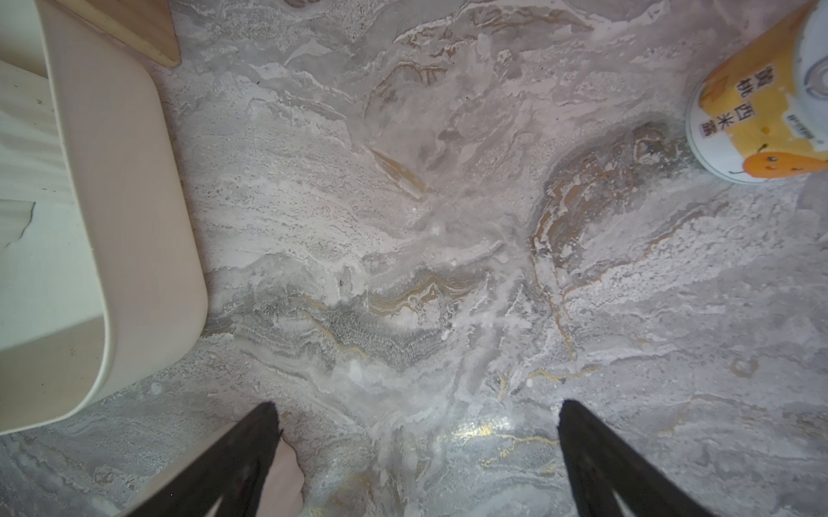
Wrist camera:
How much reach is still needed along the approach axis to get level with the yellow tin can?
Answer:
3.7 in
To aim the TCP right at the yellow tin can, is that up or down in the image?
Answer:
Up
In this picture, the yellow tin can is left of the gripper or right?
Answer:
Right
